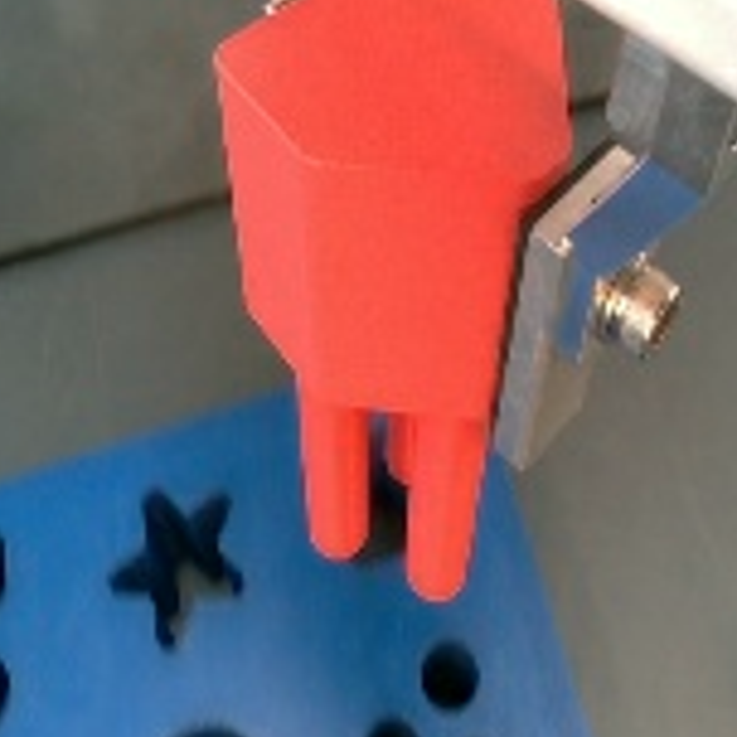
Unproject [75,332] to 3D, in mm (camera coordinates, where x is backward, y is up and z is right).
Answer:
(-361, 12, -138)

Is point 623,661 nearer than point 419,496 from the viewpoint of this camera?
No

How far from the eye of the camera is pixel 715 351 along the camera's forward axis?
13.73 inches

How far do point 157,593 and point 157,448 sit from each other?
0.134 feet

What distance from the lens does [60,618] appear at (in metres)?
0.249

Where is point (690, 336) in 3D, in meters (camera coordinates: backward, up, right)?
(-0.353, 0.011, 0.150)

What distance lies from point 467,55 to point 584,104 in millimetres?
305

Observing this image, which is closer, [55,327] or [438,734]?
[438,734]

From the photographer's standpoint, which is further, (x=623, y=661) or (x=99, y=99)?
(x=99, y=99)

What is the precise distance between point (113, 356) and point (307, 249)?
9.67 inches

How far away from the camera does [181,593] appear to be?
11.79 inches

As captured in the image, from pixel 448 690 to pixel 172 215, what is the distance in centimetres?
22.8

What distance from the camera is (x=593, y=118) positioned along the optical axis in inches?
16.23

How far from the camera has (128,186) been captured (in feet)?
1.239

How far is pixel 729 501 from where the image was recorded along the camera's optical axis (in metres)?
0.316

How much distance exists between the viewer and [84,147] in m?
0.371

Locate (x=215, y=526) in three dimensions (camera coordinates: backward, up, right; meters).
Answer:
(-0.280, -0.044, -0.057)

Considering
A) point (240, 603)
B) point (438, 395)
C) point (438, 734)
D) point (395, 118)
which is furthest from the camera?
point (240, 603)

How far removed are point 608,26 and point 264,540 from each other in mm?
279

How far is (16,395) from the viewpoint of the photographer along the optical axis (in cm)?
34.6

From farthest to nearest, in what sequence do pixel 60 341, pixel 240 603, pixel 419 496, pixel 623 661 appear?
1. pixel 60 341
2. pixel 623 661
3. pixel 240 603
4. pixel 419 496

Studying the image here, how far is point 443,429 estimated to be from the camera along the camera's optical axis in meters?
0.159

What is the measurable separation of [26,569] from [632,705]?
224 millimetres
